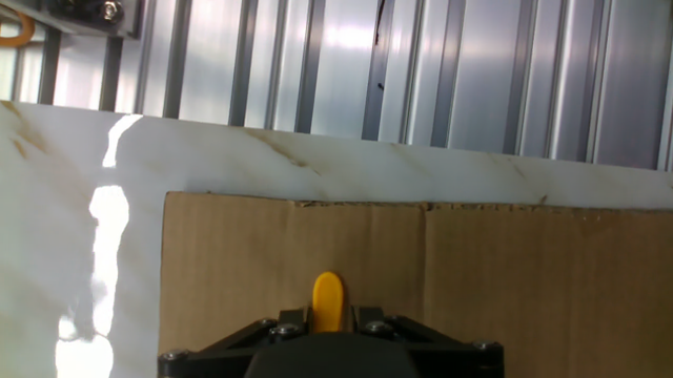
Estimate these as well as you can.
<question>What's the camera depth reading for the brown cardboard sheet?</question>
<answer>~10.2in</answer>
